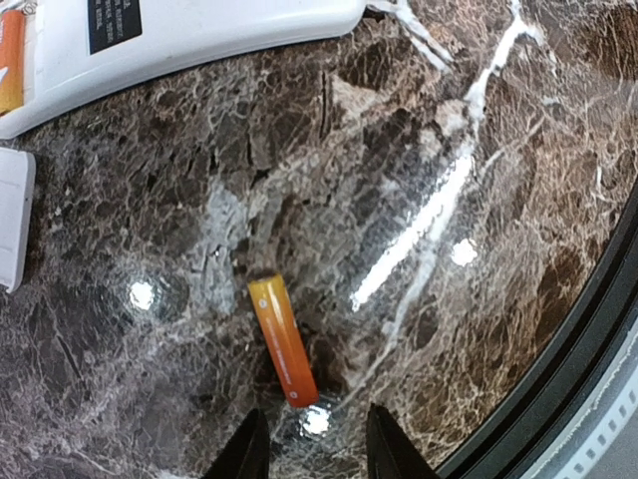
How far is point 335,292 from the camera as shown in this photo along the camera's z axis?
0.345 ft

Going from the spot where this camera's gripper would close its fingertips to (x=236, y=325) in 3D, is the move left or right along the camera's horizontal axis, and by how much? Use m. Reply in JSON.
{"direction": "left", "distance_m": 0.025}

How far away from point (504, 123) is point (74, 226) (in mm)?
154

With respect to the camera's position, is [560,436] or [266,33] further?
[560,436]

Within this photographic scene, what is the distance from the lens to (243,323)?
0.103 metres

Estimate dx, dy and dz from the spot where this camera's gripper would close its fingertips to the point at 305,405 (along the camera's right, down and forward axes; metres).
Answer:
(-0.004, -0.003, 0.005)

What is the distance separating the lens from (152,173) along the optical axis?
0.096m

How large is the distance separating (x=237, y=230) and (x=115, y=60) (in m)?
0.062

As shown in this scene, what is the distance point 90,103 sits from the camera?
0.298ft

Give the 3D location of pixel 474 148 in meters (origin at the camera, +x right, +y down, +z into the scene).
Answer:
(0.056, -0.032, 0.106)

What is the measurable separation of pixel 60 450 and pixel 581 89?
0.278 meters

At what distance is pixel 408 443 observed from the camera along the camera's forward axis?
0.228 ft

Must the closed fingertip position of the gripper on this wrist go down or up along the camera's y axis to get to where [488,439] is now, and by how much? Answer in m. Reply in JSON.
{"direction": "down", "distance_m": 0.034}

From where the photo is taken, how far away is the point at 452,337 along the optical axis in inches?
4.39

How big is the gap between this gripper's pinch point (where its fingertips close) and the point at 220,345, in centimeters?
3.9

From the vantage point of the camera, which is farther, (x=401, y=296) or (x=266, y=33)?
(x=401, y=296)

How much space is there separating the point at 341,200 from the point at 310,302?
1.29 inches

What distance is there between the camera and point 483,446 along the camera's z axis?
12.0 cm

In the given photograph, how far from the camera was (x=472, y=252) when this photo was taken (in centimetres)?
10.9

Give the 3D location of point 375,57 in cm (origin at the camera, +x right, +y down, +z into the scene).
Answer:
(2.1, -6.0, 9.9)

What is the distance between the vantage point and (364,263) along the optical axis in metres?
0.105

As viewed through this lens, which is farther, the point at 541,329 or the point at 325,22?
the point at 541,329

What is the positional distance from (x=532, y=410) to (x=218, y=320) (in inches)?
5.60

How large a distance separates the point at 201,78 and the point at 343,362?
0.334ft

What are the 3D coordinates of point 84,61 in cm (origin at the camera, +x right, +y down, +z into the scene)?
(-6.4, -5.1, 7.3)
